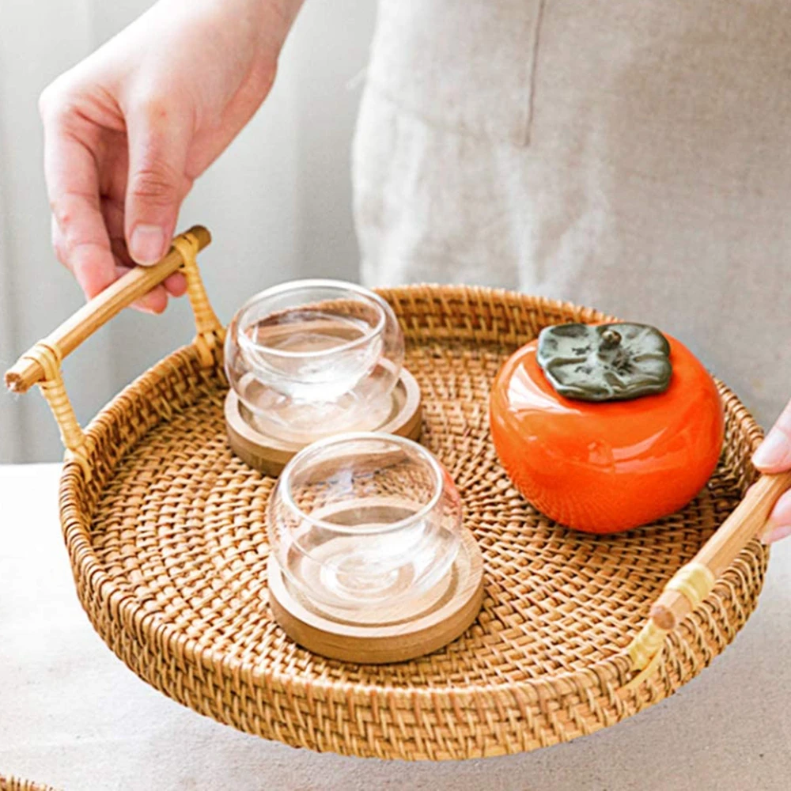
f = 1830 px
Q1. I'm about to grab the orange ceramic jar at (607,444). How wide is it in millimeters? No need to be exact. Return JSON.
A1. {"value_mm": 97}

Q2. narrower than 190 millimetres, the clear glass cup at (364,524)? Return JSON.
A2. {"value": true}

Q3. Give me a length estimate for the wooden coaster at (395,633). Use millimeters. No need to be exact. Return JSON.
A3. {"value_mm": 79}

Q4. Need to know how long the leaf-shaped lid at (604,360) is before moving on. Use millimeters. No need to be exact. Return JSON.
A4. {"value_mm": 59}

